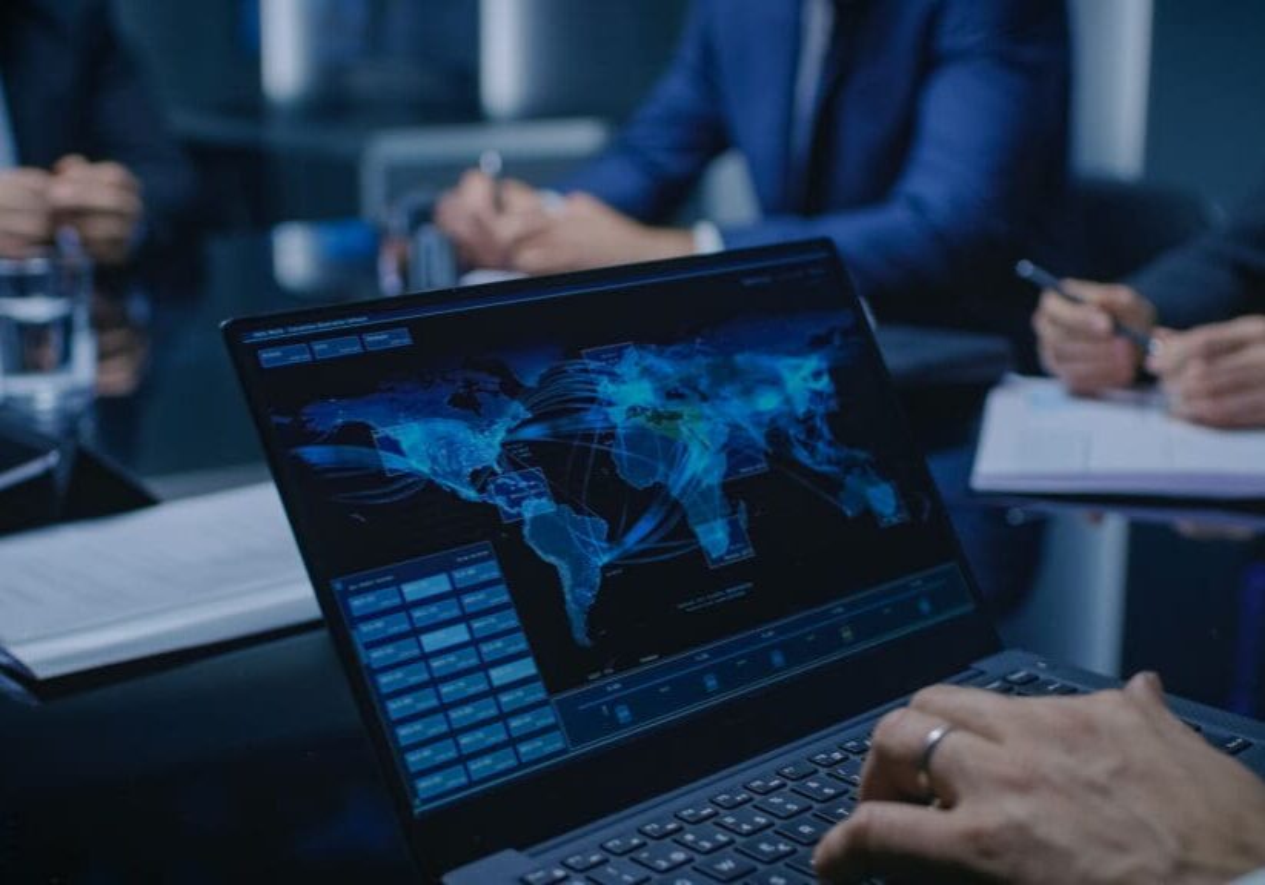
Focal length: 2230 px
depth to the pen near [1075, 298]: 1.663 m
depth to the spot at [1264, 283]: 2.008 m
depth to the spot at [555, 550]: 0.997 m
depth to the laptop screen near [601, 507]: 1.014 m
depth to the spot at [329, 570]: 0.949 m
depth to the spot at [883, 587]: 1.079 m
